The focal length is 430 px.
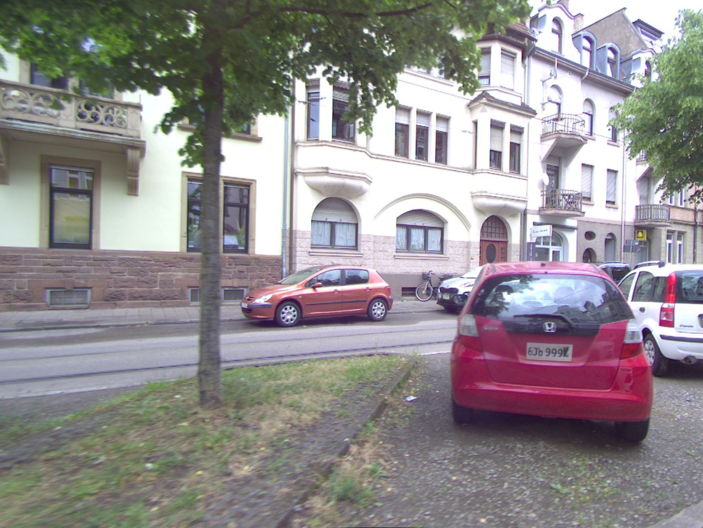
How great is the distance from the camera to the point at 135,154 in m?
12.4

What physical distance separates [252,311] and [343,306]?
2.37m

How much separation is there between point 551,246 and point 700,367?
19.3 metres

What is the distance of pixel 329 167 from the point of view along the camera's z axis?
1507 cm

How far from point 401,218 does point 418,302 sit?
12.4 ft

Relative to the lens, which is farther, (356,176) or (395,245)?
(395,245)

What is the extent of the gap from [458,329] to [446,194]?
49.0 feet

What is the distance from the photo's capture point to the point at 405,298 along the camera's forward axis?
54.1 ft

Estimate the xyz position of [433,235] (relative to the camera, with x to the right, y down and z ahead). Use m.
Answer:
(3.59, -1.21, 18.63)

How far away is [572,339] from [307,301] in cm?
825

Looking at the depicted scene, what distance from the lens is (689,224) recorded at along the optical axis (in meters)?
27.3

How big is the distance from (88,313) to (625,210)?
25973 millimetres

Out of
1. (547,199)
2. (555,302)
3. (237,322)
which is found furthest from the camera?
(547,199)

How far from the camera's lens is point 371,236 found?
55.0 feet

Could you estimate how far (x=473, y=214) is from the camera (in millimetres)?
18790

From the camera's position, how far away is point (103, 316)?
1110 centimetres

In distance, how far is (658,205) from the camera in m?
23.5

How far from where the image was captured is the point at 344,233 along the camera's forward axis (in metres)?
16.5

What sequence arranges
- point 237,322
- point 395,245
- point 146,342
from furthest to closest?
1. point 395,245
2. point 237,322
3. point 146,342

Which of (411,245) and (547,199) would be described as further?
(547,199)

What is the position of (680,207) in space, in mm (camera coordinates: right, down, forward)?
(21582, -3600, 26998)

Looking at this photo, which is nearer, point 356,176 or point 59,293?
point 59,293

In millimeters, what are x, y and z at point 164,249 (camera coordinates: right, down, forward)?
(-5592, -417, 13480)
